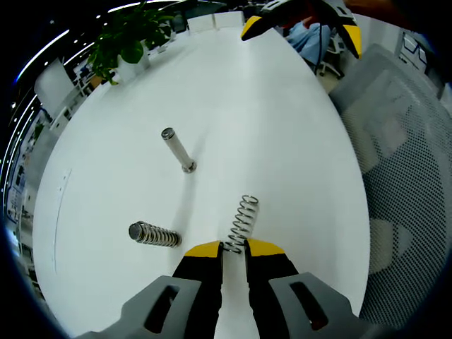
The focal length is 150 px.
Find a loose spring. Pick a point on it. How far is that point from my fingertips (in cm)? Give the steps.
Where the fingertips would meet: at (235, 241), depth ≈ 11.6 cm
Loose spring: at (241, 224), depth ≈ 13.1 cm
Ahead = object depth - fingertip depth = 13.1 - 11.6 = 1.5 cm
Right of the fingertips ≈ 0.6 cm
Down from the fingertips ≈ -1.0 cm
Total distance = √(ahead² + right² + down²) = √(1.5² + 0.6² + (-1.0)²) = 1.9 cm
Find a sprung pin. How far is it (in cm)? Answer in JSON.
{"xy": [154, 234], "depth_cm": 9.4}
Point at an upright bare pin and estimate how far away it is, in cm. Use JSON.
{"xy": [179, 149], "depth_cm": 13.3}
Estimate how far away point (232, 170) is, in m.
0.159
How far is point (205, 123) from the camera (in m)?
0.199
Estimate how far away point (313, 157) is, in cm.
15.5
